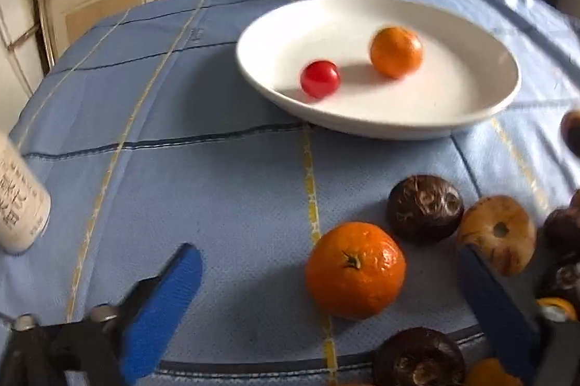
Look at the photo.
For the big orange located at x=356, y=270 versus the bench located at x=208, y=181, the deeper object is the bench.
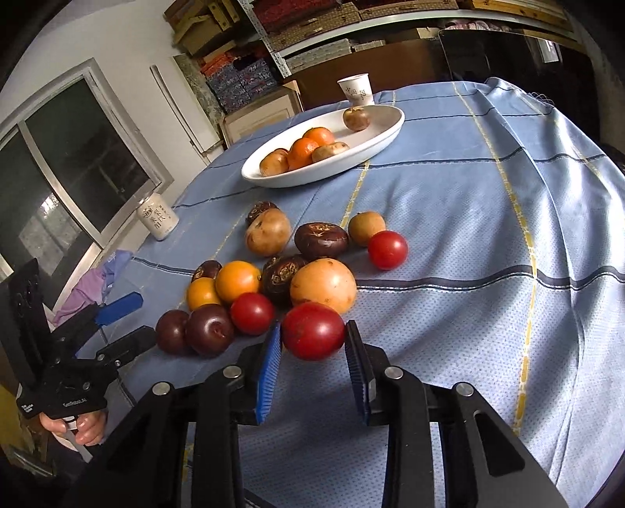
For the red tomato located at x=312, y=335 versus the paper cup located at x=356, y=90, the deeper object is the paper cup.
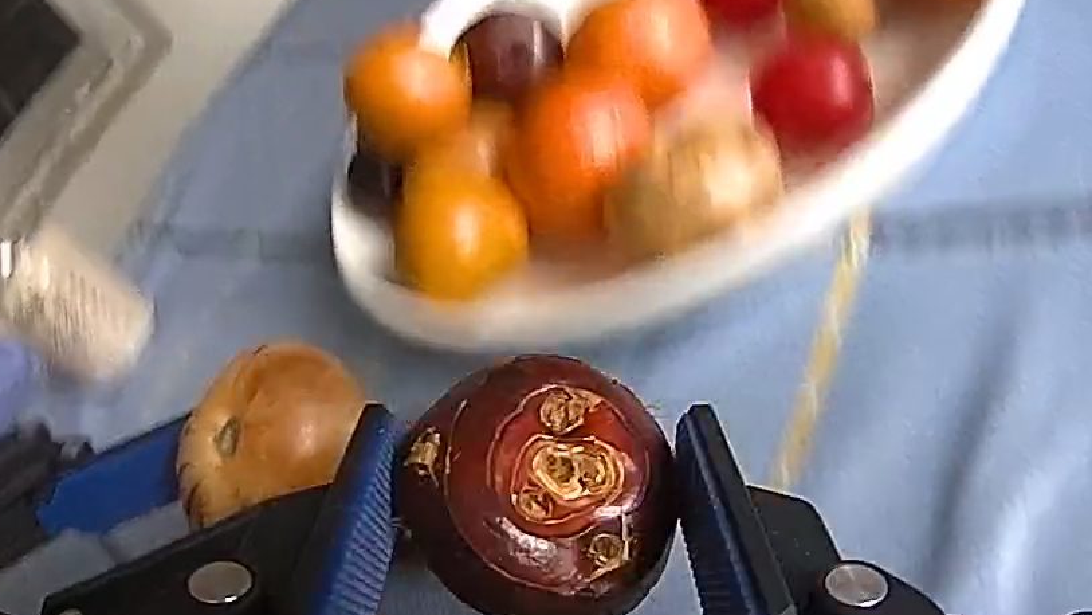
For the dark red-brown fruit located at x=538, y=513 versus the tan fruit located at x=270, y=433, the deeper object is the tan fruit.
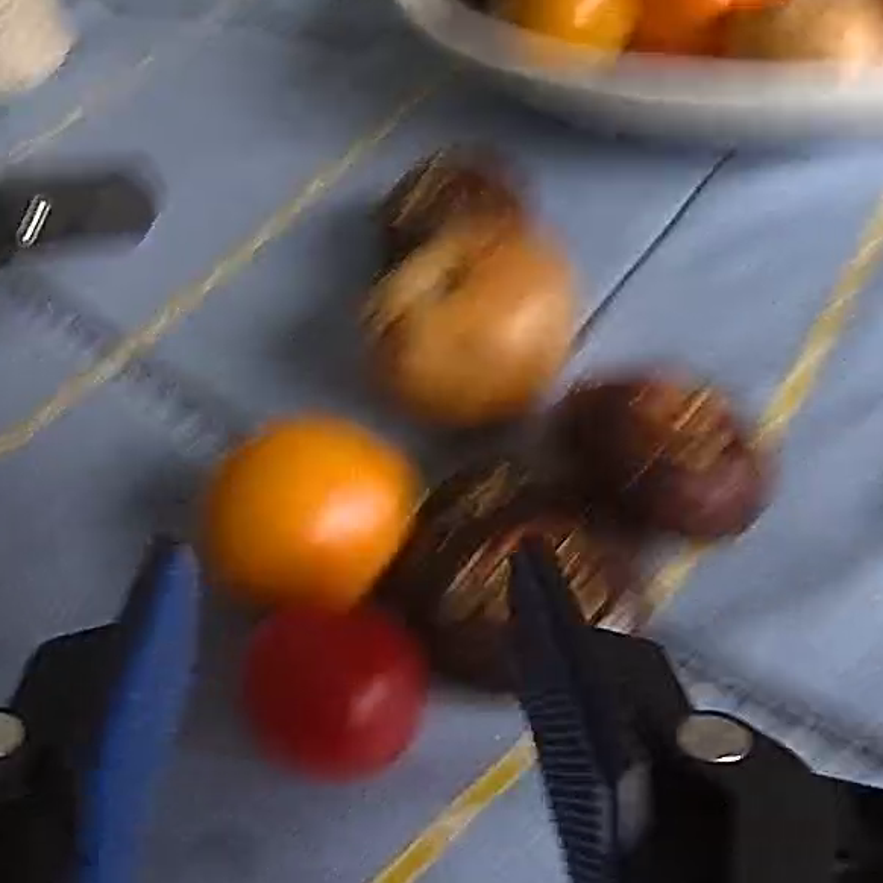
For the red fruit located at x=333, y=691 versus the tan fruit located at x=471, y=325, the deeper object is the tan fruit.
